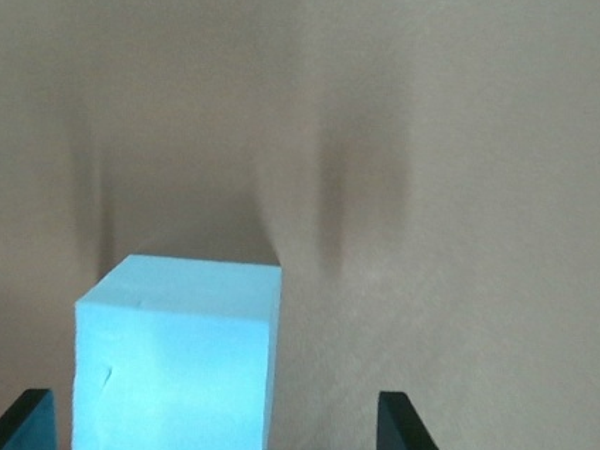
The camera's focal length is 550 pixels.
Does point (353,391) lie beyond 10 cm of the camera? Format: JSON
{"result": true}
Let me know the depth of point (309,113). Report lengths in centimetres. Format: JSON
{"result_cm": 20.3}
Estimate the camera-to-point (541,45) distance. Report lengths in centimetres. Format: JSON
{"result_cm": 19.7}
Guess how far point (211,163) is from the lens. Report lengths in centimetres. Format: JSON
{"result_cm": 20.7}
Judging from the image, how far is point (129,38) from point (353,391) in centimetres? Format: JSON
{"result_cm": 16.3}
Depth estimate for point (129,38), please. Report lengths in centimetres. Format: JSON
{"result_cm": 19.8}
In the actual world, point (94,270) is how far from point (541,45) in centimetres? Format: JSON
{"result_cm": 18.7}
